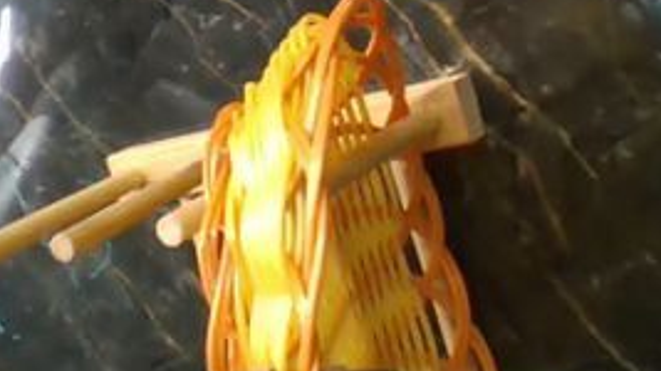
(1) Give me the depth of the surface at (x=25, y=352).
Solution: 0.528 m
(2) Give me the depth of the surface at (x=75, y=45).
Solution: 0.450 m
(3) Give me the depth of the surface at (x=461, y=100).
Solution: 0.350 m
